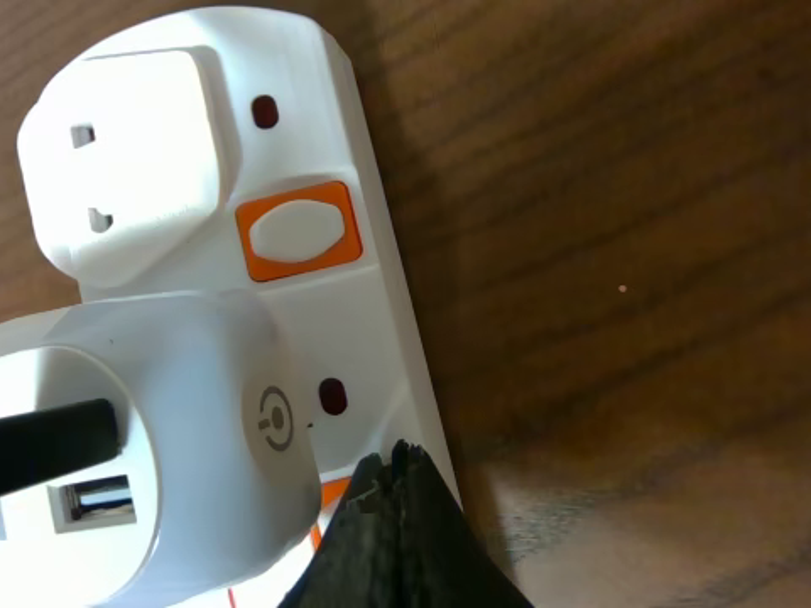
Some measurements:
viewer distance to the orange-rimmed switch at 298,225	4 inches
